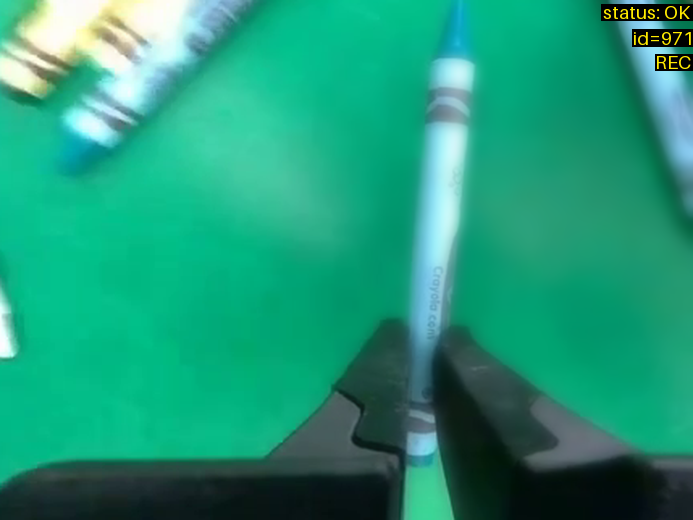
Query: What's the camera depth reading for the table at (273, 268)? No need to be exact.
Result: 5 inches.
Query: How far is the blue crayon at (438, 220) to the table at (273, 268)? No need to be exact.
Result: 2 inches.
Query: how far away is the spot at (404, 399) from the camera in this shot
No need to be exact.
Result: 3 inches.
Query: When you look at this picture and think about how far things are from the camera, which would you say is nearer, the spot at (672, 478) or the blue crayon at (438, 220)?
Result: The spot at (672, 478).
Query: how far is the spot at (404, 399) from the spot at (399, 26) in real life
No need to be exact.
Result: 4 inches.
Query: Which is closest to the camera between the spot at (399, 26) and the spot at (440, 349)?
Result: The spot at (440, 349).
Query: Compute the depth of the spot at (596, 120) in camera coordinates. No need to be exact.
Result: 5 inches.
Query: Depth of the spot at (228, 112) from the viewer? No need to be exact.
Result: 5 inches.
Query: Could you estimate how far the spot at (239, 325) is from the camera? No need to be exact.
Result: 5 inches.
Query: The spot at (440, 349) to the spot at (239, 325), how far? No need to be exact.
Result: 2 inches.
